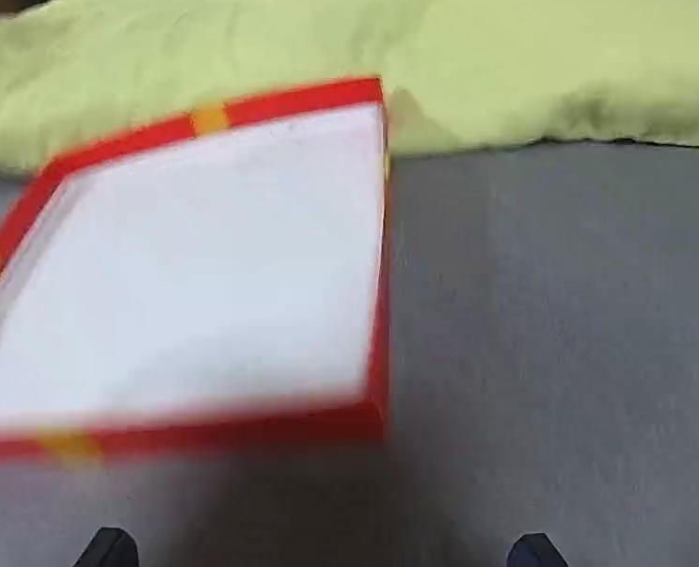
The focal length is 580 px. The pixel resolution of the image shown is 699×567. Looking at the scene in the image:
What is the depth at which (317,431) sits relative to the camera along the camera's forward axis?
0.201 metres

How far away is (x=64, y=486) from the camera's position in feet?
0.682

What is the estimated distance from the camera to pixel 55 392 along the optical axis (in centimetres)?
24.9

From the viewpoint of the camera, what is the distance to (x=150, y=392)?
235mm

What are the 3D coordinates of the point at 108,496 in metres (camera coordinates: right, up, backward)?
(-0.095, -0.082, -0.201)

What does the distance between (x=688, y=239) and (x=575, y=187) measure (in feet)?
0.241

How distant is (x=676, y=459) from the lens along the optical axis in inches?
6.95

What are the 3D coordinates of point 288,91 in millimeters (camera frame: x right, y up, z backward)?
(-40, 134, -385)

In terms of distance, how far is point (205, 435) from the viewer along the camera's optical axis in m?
0.204

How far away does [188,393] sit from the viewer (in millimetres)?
231

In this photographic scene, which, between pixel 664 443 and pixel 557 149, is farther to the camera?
pixel 557 149

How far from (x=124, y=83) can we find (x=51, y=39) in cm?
20.0

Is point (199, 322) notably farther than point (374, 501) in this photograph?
Yes

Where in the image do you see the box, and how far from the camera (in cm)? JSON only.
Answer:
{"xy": [374, 284], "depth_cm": 25.9}

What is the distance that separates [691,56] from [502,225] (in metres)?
0.184

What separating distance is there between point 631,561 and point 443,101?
0.965 feet

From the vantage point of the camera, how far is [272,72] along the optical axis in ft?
1.269

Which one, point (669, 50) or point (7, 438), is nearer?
point (7, 438)
